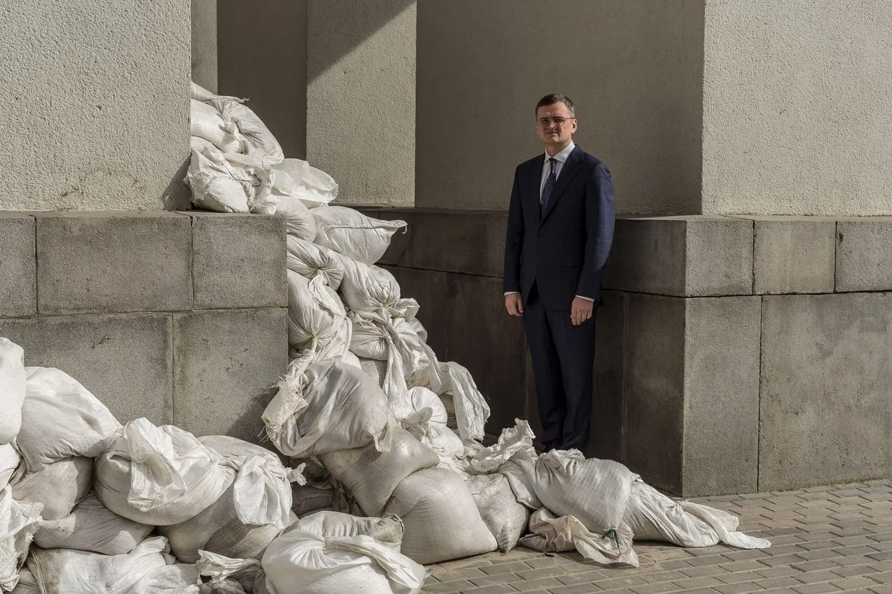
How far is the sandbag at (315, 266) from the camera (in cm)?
554.3
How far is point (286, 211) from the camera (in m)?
5.61
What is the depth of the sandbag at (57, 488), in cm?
412.1
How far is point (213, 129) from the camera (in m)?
5.88
